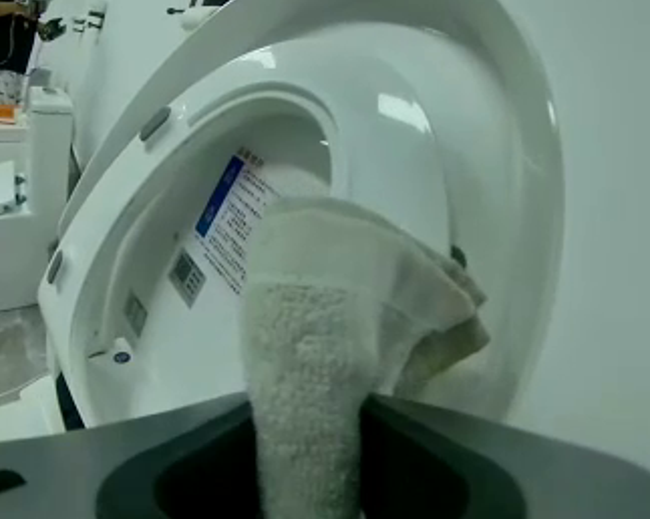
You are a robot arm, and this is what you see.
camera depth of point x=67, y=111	24.5in
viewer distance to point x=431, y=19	6.5in
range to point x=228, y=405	3.3in
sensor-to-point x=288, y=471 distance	2.9in
